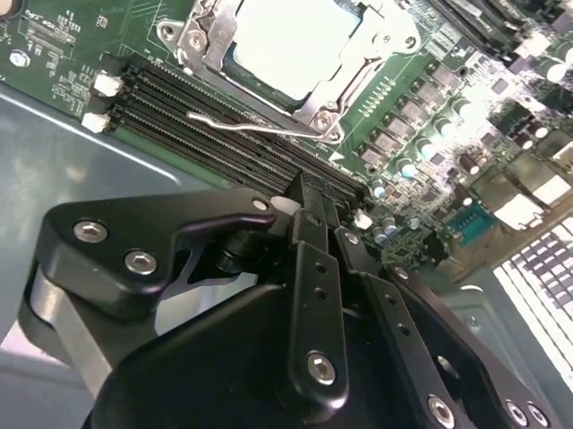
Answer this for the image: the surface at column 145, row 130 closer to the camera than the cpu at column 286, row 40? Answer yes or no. no
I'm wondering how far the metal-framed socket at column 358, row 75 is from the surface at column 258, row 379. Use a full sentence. The 3D distance between the surface at column 258, row 379 and the metal-framed socket at column 358, row 75 comes to 0.146 metres.
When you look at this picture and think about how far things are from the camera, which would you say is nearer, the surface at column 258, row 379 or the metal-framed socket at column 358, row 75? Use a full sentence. Comparing the surface at column 258, row 379 with the metal-framed socket at column 358, row 75, the nearer to the camera is the surface at column 258, row 379.
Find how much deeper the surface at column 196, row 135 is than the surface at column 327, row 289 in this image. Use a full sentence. The extra depth of the surface at column 196, row 135 over the surface at column 327, row 289 is 0.099 metres.
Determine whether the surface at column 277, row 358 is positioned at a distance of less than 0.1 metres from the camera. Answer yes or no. yes
